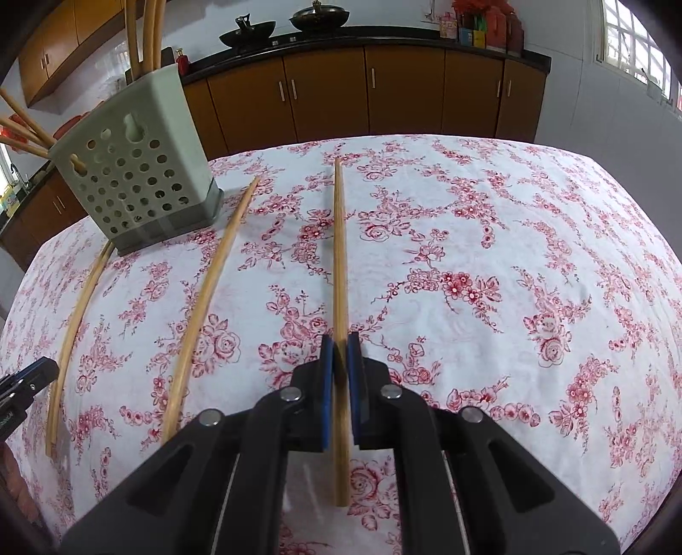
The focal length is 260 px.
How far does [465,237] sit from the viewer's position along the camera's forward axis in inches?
6.86

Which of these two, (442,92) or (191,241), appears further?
(442,92)

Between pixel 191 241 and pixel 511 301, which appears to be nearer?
pixel 511 301

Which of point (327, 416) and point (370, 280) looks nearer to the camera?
point (327, 416)

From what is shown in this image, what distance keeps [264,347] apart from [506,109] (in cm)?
173.7

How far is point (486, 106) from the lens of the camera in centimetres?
107.7

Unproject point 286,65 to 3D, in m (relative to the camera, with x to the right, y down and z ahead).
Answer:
(-0.247, -0.980, 0.891)

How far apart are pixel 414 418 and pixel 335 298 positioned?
0.091m

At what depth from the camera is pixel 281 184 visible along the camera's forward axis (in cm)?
23.5

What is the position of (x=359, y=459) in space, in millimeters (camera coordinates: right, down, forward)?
(9, 80, 96)

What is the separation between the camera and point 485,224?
0.181m

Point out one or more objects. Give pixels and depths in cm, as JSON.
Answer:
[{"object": "single stick", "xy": [339, 255], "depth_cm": 16.9}, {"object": "cloth", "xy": [511, 255], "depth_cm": 15.9}]

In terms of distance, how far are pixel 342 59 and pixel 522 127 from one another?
118.2cm

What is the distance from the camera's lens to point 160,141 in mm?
138

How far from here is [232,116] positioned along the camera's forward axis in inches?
41.22

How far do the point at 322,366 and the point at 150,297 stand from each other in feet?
0.510

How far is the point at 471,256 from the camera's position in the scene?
0.162m

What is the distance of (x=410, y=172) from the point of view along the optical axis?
234 millimetres
